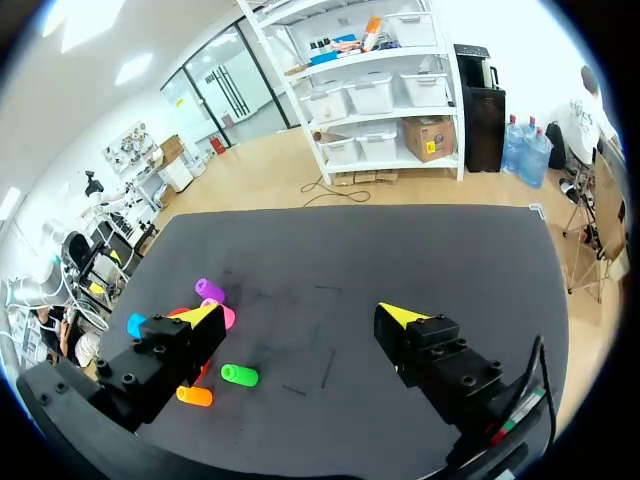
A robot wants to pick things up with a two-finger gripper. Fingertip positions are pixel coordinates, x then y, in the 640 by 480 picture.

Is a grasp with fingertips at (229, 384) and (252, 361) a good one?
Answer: Yes

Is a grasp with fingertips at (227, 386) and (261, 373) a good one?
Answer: Yes

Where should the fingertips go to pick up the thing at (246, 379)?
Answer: [[240, 391], [245, 360]]

